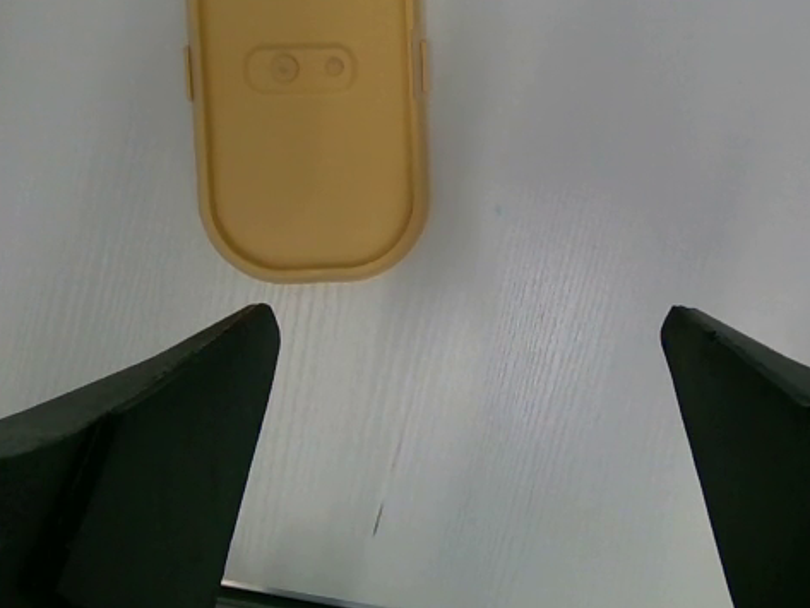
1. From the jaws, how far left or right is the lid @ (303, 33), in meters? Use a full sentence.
The arm's lateral step to align the jaws with the lid @ (303, 33) is 0.077 m left.
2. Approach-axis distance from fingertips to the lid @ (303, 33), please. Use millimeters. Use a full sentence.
Along where the gripper points, the separation between its tips and the lid @ (303, 33) is 173 mm.
